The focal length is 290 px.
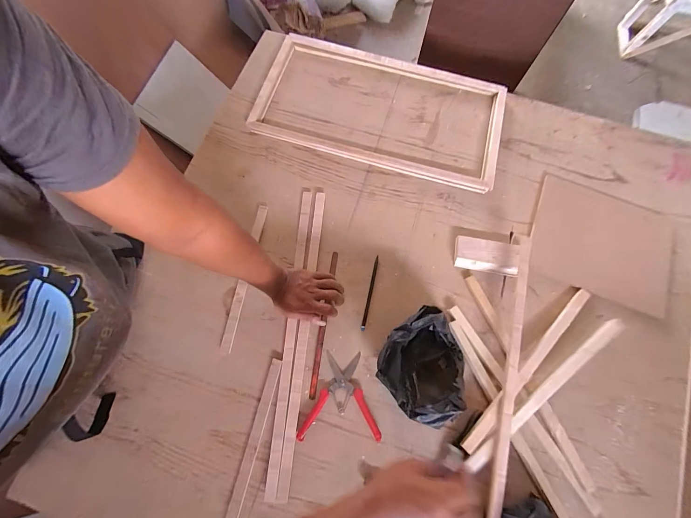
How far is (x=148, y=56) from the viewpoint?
1276mm

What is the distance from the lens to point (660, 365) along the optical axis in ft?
1.980

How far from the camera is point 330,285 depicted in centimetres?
61.2

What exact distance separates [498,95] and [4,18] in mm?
912

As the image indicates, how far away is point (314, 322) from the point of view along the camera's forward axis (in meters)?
0.611

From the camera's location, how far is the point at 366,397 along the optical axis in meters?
0.588

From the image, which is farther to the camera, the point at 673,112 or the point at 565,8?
the point at 565,8

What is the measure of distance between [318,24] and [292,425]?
203.1 cm

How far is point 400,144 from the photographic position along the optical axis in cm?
75.4

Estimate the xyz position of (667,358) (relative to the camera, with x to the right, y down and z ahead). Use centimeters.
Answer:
(66.9, 20.7, 60.6)

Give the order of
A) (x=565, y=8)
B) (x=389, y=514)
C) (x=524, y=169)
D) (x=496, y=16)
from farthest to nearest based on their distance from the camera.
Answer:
1. (x=496, y=16)
2. (x=565, y=8)
3. (x=524, y=169)
4. (x=389, y=514)

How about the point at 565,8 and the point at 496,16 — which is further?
the point at 496,16

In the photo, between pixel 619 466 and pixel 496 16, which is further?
pixel 496 16

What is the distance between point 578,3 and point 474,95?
1.977 metres

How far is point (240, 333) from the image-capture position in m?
0.616

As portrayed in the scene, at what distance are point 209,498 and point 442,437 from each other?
435mm

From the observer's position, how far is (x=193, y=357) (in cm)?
59.7

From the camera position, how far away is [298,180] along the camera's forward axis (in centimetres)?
72.1

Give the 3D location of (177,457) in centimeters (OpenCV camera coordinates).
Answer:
(-31.4, 37.0, 54.5)

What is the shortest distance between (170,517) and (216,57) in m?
1.672

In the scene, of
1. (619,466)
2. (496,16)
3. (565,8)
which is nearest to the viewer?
(619,466)

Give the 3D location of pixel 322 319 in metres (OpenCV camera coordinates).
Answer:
(-0.049, 0.128, 0.612)

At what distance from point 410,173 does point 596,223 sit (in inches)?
17.75
